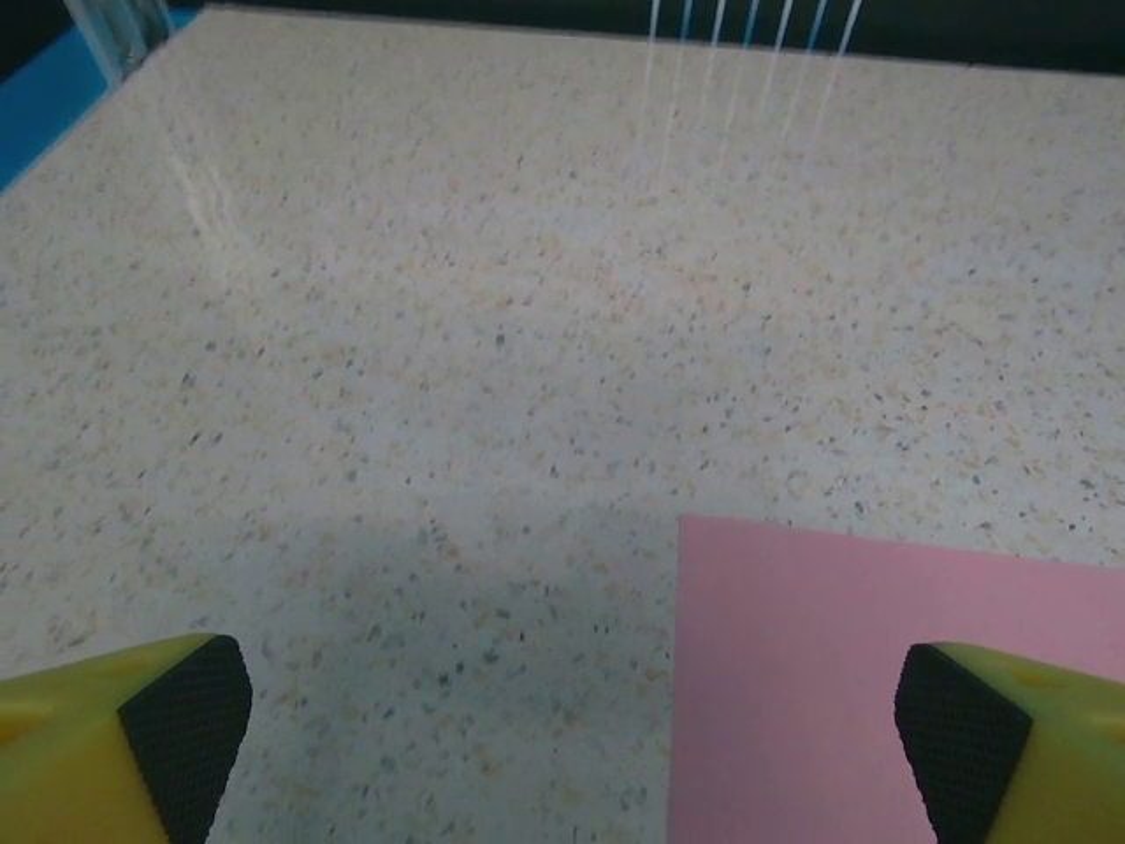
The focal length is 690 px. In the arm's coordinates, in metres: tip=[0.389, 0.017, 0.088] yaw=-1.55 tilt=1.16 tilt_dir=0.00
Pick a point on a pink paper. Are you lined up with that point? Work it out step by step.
Pink paper: at (798, 625)
Where the gripper would land, going straight down: (557, 791)
Gap right in the picture ≈ 0.063 m
Gap up in the picture ≈ 0.039 m
Picture right, in the arm's axes = (cos(yaw), sin(yaw)) = (cos(-1.55), sin(-1.55)) = (0.021, -1.000)
Picture up, in the arm's axes = (-sin(yaw), cos(yaw)) = (1.000, 0.021)
Move = gap right × picture right + gap up × picture up = 0.063 × (0.021, -1.000) + 0.039 × (1.000, 0.021) = (0.040, -0.062) m
New position = tip + move = (0.389, 0.017) + (0.040, -0.062) = (0.429, -0.045) m
Distance to move = √(0.040² + (-0.062)²) = 0.074 m
Lined up (within 0.02 m)? 0.074 ≥ 0.02, so no
